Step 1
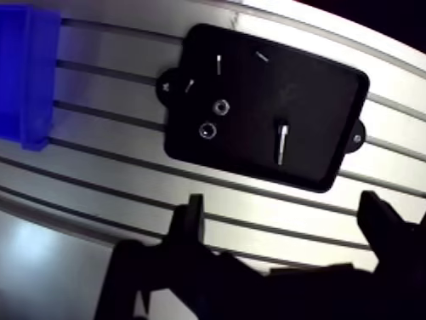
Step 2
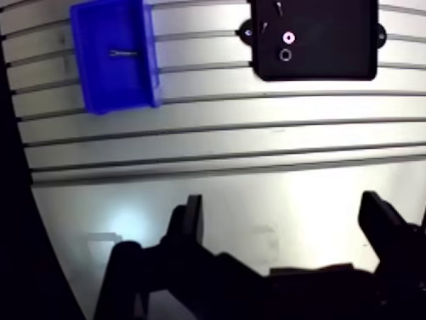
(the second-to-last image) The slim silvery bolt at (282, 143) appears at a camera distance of 13.8 in.
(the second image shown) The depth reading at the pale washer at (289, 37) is 18.1 in.
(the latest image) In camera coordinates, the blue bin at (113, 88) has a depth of 19.3 in.
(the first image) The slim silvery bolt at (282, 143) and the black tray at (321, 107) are 2.4 in apart.
